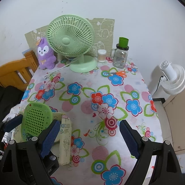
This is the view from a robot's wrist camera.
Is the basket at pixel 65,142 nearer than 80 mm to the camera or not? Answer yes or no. No
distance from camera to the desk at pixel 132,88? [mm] 409 mm
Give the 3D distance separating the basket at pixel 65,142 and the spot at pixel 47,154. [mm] 161 mm
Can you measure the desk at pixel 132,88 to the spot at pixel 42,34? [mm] 636 mm
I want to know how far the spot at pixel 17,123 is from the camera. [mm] 114 mm
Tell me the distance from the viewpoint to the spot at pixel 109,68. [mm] 501 mm
